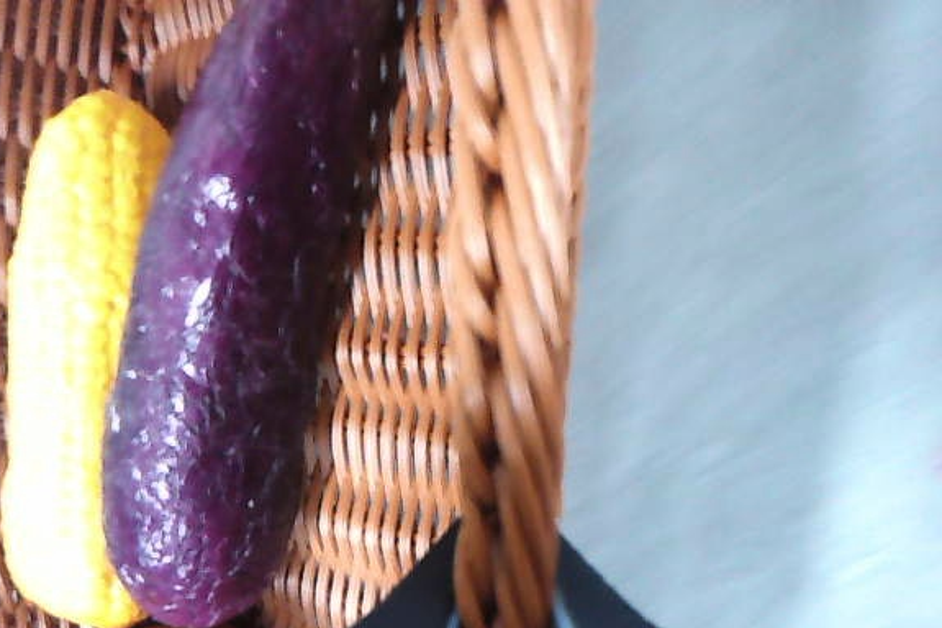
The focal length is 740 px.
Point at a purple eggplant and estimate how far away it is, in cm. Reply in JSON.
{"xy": [236, 310], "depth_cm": 15.9}
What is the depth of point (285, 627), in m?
0.203
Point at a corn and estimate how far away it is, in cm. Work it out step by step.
Pixel: (63, 361)
Edges: (67, 620), (94, 93)
Size in pixels = √((94 - 67)² + (620 - 93)²) = 528 px
Real size ≈ 14.0 cm
Distance = focal length · real size / size in pixels = 740 · 14.0 / 528 = 19.6 cm
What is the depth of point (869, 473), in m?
0.230
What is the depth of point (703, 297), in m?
0.241
